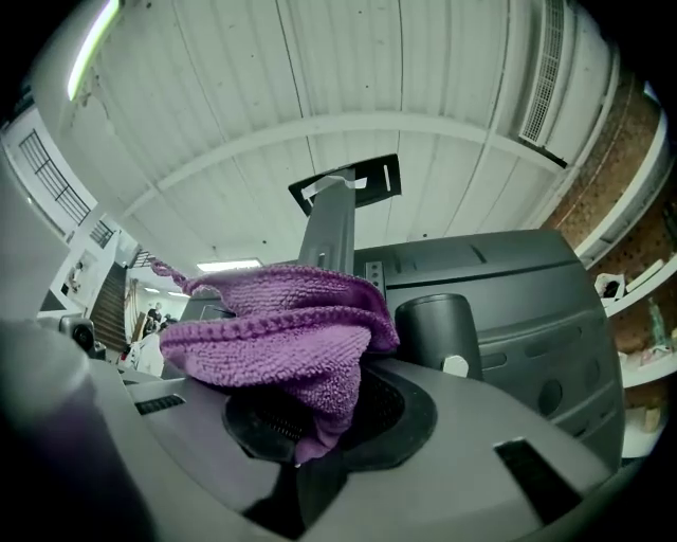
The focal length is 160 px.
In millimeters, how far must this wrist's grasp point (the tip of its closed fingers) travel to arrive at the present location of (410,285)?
189

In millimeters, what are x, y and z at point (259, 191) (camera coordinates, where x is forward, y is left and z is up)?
(1421, 773, 829)

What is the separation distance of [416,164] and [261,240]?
78.96 inches

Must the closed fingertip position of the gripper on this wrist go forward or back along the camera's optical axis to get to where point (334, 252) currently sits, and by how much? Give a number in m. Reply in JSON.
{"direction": "forward", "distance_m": 0.081}

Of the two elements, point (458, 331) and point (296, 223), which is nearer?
point (458, 331)

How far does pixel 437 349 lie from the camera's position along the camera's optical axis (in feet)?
0.222

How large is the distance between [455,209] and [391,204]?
0.733 m

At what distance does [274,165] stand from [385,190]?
4.355 feet

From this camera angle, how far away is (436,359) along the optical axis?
0.069 metres

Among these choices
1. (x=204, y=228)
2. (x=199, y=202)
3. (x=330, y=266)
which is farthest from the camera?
(x=204, y=228)

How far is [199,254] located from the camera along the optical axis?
229.9 cm

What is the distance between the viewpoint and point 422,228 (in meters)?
1.737

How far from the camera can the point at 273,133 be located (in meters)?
0.885

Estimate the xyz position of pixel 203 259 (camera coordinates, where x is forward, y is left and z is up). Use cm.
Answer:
(242.5, 242.8, 23.6)

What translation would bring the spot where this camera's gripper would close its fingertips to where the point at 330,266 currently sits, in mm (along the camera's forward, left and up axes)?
(73, -1, 60)

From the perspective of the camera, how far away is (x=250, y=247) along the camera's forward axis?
217.2cm

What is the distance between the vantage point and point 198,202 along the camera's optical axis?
1448mm

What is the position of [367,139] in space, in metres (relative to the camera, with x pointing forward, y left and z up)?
(1.014, -0.246, 1.041)

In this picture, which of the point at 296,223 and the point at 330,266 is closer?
the point at 330,266

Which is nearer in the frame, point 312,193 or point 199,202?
point 312,193

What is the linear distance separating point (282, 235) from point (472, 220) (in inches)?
93.39

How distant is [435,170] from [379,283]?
1.539 m

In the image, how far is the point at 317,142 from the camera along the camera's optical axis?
1056 mm

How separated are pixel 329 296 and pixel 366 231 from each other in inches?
74.69

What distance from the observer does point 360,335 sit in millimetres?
75

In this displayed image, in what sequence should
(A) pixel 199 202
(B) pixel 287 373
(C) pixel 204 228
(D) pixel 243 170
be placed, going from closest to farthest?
(B) pixel 287 373 < (D) pixel 243 170 < (A) pixel 199 202 < (C) pixel 204 228

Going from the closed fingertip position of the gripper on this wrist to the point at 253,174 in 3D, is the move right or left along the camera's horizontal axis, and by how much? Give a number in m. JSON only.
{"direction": "left", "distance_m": 0.772}
